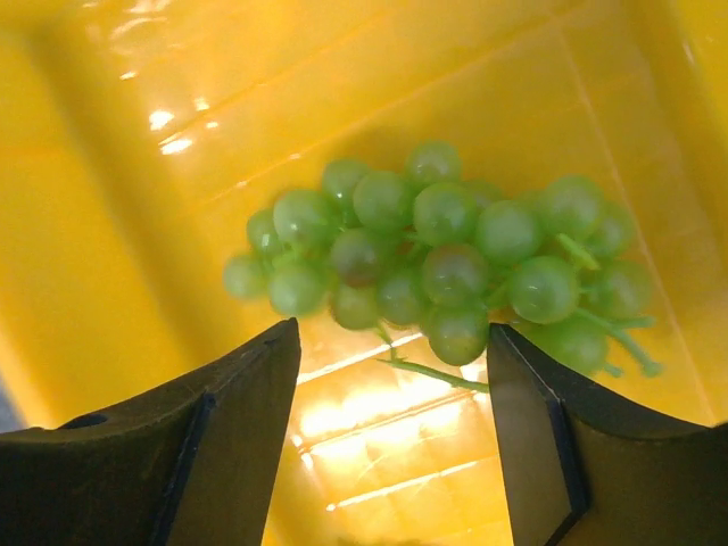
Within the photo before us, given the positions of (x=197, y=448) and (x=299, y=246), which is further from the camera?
(x=299, y=246)

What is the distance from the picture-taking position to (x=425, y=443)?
19.7cm

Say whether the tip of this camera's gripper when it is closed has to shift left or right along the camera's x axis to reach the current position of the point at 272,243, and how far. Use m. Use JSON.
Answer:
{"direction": "left", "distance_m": 0.040}

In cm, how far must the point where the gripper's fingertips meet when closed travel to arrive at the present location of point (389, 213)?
3.6

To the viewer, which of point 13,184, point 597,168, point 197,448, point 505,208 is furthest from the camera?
point 13,184

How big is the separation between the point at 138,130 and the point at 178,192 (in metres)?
0.029

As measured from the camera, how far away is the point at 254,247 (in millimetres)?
181

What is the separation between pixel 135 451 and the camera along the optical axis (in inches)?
2.57

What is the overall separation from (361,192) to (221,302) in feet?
0.289

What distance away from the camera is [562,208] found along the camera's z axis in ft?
0.456

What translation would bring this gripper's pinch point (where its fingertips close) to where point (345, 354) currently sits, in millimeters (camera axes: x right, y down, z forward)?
(-16, 14, 50)

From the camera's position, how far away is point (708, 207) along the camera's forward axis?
15.1 cm

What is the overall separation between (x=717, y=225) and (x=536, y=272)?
73mm

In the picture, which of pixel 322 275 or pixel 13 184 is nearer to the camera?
pixel 322 275

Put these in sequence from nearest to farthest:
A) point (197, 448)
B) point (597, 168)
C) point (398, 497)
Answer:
point (197, 448), point (597, 168), point (398, 497)

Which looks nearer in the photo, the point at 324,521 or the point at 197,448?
the point at 197,448

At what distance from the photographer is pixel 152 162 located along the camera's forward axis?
0.205m

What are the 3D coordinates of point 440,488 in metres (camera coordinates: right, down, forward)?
(0.031, 0.088, 0.199)

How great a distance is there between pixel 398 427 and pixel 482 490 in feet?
0.138

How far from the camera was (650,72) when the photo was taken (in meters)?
0.149

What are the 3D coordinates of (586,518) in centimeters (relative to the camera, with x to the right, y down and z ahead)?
(3.0, 3.4, 6.5)

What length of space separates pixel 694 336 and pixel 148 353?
20.5 centimetres

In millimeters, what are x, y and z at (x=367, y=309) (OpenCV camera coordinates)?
(2, 12, 155)

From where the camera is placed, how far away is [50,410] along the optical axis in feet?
0.546

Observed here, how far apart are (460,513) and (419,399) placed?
51mm

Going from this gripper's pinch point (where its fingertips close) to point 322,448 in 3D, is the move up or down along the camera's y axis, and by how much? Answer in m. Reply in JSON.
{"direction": "down", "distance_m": 0.056}

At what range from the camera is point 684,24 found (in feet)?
0.450
